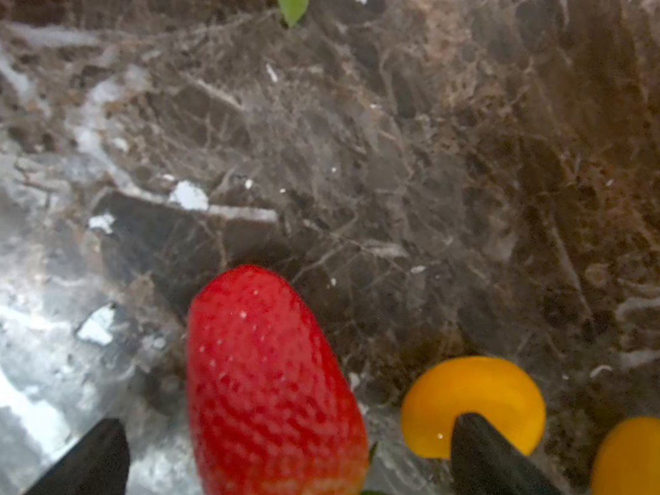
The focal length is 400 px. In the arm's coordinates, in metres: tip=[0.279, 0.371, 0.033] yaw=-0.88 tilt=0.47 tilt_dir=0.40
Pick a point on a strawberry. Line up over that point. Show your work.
Strawberry: at (277, 430)
Spot straight below the gripper: (286, 437)
Gap right in the picture ≈ -0.003 m
Gap up in the picture ≈ 0.007 m
Picture right, in the arm's axes = (cos(yaw), sin(yaw)) = (cos(-0.88), sin(-0.88)) = (0.637, -0.771)
Picture up, in the arm's axes = (-sin(yaw), cos(yaw)) = (0.771, 0.637)
Move = gap right * picture right + gap up * picture up = -0.003 * (0.637, -0.771) + 0.007 * (0.771, 0.637) = (0.003, 0.007) m
Target = tip + move = (0.279, 0.371) + (0.003, 0.007) = (0.282, 0.378) m
Distance to move = sqrt(0.003^2 + 0.007^2) = 0.008 m
Lined up already (within 0.02 m)? 0.008 < 0.02, so yes
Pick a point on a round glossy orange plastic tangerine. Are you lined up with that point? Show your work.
Round glossy orange plastic tangerine: at (483, 385)
Spot straight below the gripper: (286, 437)
Gap right in the picture ≈ 0.053 m
Gap up in the picture ≈ 0.006 m
Picture right, in the arm's axes = (cos(yaw), sin(yaw)) = (cos(-0.88), sin(-0.88)) = (0.637, -0.771)
Picture up, in the arm's axes = (-sin(yaw), cos(yaw)) = (0.771, 0.637)
Move = gap right * picture right + gap up * picture up = 0.053 * (0.637, -0.771) + 0.006 * (0.771, 0.637) = (0.038, -0.037) m
Target = tip + move = (0.279, 0.371) + (0.038, -0.037) = (0.317, 0.334) m
Distance to move = sqrt(0.038^2 + (-0.037)^2) = 0.053 m
Lined up (within 0.02 m)? 0.053 >= 0.02, so no
